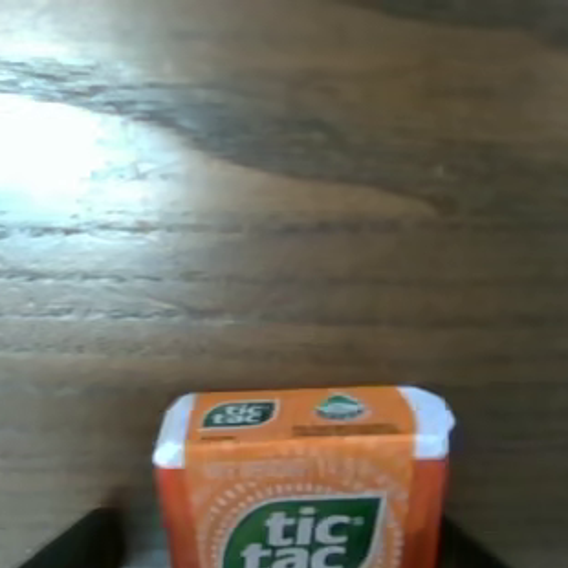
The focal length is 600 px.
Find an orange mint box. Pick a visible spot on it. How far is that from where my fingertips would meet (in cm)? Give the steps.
Where the fingertips would meet: pixel (258, 551), depth ≈ 9.6 cm
Orange mint box: pixel (303, 469), depth ≈ 7.3 cm
Forward = object depth - fingertip depth = 7.3 - 9.6 = -2.3 cm
Right of the fingertips ≈ 0.5 cm
Down from the fingertips ≈ -1.9 cm
Distance = √(forward² + right² + down²) = √((-2.3)² + 0.5² + (-1.9)²) = 3.0 cm
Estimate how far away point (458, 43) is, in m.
0.075
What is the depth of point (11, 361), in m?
0.088
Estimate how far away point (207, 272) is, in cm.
8.4
